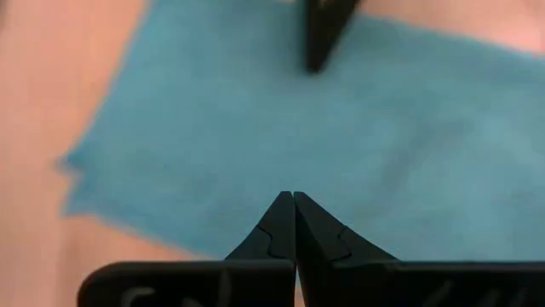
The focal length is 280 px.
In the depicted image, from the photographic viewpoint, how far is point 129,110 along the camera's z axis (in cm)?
14.9

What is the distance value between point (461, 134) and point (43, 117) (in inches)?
8.84

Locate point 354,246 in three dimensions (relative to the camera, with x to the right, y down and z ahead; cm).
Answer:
(2.0, 2.2, 6.5)

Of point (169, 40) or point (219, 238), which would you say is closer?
point (219, 238)

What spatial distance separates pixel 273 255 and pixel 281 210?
0.03m

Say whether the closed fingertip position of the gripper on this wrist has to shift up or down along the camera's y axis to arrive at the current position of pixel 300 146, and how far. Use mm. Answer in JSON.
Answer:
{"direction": "up", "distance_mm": 23}

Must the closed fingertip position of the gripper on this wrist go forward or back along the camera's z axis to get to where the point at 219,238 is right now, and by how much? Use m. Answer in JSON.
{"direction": "forward", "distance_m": 0.022}

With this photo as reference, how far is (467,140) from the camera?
5.78 inches

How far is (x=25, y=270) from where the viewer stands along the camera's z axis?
12.6 cm

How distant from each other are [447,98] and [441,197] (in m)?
0.06

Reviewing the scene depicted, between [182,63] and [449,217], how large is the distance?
16.3cm

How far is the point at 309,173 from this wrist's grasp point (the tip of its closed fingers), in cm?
3.4

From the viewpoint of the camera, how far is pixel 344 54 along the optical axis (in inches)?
6.31

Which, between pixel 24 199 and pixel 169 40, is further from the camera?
pixel 169 40

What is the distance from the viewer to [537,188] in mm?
140

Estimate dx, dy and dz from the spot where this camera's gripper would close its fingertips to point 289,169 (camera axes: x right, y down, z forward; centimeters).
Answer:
(-0.1, -1.1, 3.2)

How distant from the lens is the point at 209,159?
0.465 ft

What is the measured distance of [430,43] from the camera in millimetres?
163

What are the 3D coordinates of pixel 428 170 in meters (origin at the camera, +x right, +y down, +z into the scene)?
(0.081, 0.008, 0.142)

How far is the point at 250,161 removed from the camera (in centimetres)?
14.2

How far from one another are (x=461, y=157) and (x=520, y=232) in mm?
44

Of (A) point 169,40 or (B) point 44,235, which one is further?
(A) point 169,40

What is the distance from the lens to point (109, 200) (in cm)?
13.5

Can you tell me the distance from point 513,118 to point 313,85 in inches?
4.38

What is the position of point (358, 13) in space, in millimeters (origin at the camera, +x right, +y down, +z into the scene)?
(54, -86, 168)
